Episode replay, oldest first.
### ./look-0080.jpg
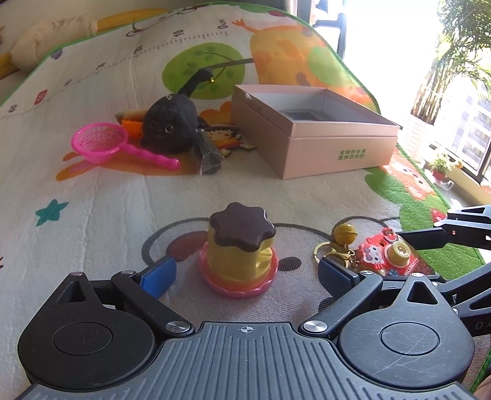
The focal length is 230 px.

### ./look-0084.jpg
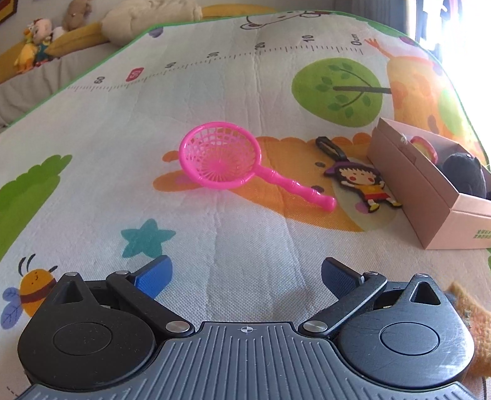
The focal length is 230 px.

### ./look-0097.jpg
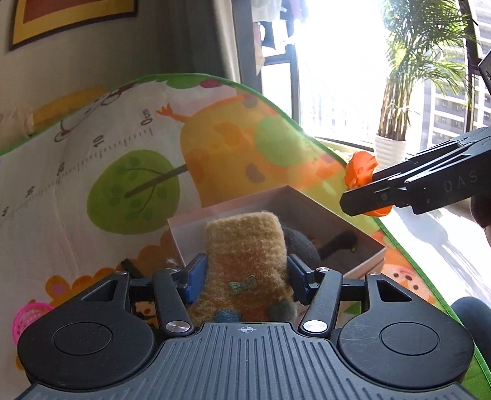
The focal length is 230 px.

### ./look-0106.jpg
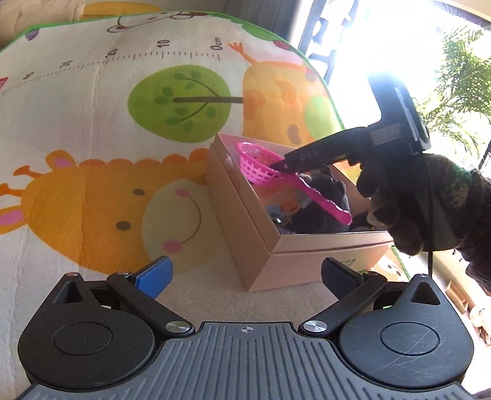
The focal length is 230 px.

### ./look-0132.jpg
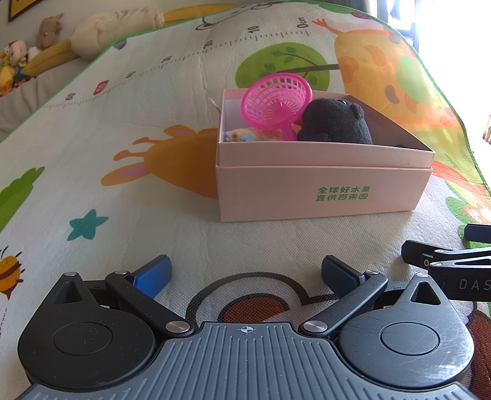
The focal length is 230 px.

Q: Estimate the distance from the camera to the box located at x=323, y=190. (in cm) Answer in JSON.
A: {"estimate_cm": 17.7}
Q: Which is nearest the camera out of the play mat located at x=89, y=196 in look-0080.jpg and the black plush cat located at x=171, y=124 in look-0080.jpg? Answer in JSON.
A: {"estimate": "play mat"}
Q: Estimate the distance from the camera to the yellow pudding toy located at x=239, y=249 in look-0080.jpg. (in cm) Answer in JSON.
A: {"estimate_cm": 12.6}
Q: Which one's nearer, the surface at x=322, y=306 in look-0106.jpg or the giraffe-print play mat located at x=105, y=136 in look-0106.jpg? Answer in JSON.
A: {"estimate": "surface at x=322, y=306 in look-0106.jpg"}
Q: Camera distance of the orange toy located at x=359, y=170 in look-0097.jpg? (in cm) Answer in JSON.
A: {"estimate_cm": 17.0}
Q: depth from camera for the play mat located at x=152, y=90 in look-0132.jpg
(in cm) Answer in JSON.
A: {"estimate_cm": 39.7}
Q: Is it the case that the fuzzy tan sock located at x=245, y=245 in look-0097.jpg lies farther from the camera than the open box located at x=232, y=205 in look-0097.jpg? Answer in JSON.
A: {"estimate": false}
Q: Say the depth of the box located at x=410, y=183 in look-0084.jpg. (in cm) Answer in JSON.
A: {"estimate_cm": 21.3}
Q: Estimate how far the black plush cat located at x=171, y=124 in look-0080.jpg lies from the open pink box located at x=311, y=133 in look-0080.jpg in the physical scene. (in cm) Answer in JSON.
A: {"estimate_cm": 16.4}
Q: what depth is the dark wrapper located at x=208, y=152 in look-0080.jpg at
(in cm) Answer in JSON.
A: {"estimate_cm": 24.6}
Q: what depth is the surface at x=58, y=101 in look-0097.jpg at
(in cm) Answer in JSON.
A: {"estimate_cm": 64.7}
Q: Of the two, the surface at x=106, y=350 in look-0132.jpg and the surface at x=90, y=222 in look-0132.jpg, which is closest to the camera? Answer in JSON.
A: {"estimate": "surface at x=106, y=350 in look-0132.jpg"}
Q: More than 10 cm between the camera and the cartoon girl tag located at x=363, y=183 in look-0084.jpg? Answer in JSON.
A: {"estimate": true}
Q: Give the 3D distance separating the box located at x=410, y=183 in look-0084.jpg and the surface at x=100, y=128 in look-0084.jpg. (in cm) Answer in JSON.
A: {"estimate_cm": 48.3}
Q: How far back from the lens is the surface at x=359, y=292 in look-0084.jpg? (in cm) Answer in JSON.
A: {"estimate_cm": 7.8}
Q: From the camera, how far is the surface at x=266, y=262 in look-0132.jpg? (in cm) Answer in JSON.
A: {"estimate_cm": 16.1}
